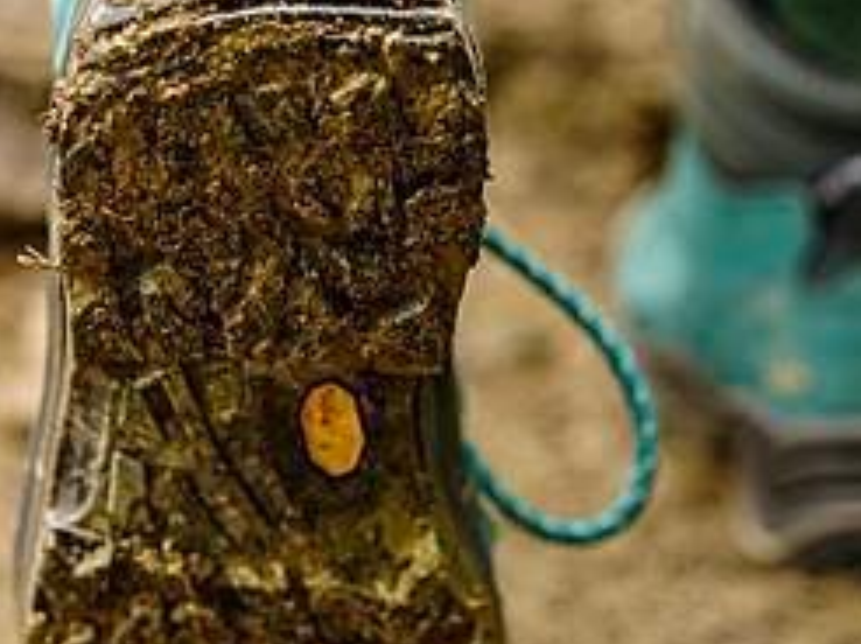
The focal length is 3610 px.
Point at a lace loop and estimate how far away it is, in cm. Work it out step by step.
Location: (628, 397)
Edge pixels: (537, 257), (593, 544)
Span in the image = √((593 − 537)² + (544 − 257)²) = 292 px
Physical span ≈ 6.8 cm
Distance = focal length × physical span ÷ span in the image = 3610 × 6.8 ÷ 292 = 84.1 cm
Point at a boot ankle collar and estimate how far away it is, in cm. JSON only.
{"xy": [813, 96], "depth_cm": 100.7}
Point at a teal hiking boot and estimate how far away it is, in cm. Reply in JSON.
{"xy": [834, 292], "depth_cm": 101.3}
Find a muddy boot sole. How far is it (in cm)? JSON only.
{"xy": [264, 390], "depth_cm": 76.4}
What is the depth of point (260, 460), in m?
0.771
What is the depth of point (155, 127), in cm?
73.1
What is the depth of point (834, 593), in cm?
101.0
